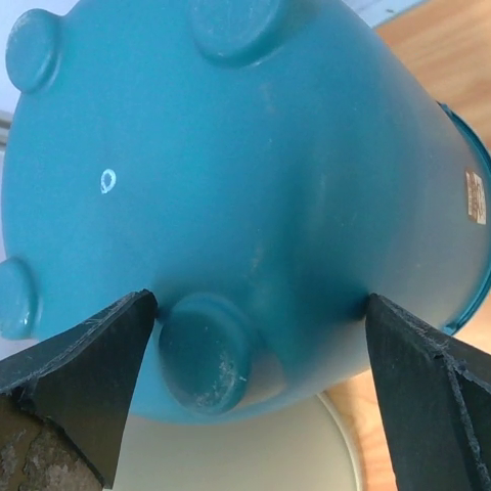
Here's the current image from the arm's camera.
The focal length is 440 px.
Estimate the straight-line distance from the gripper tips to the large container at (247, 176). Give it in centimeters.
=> 4.4 cm.
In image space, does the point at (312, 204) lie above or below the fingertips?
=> Above.
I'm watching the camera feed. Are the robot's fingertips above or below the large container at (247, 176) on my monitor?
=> Below.
